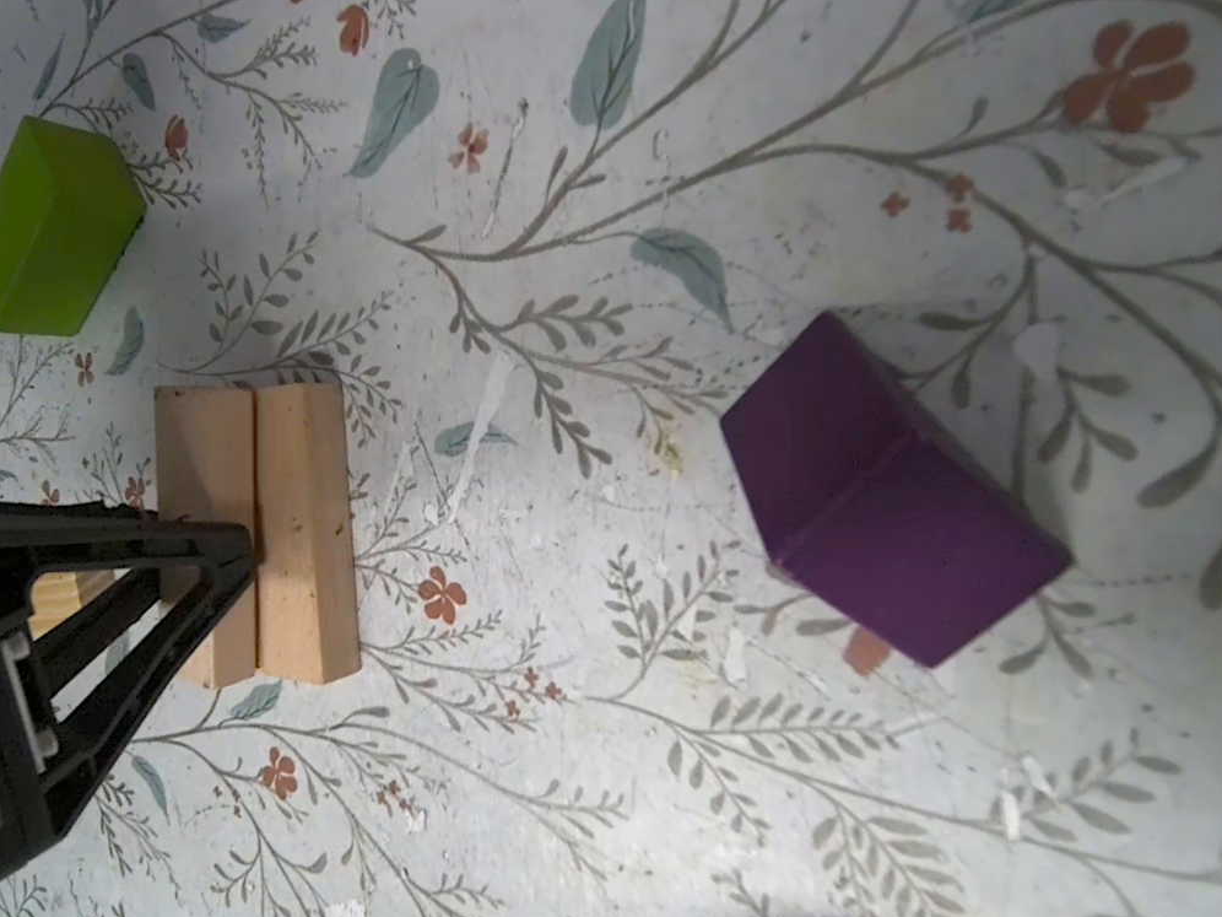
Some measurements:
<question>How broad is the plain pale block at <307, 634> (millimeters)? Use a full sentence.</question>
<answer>Side to side, the width of the plain pale block at <307, 634> is about 25 millimeters.</answer>
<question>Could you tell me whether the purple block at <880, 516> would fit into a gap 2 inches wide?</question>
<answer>yes</answer>
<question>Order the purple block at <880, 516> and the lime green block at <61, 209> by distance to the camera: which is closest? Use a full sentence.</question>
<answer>Looking at the purple block at <880, 516> and the lime green block at <61, 209>, the camera sits closer to the purple block.</answer>
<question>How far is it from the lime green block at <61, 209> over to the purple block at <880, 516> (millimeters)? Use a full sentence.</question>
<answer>The vector from the lime green block at <61, 209> to the purple block at <880, 516> has a length of 244 millimeters.</answer>
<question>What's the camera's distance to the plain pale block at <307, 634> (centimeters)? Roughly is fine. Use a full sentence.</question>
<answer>The plain pale block at <307, 634> appears at a camera distance of 22 centimeters.</answer>
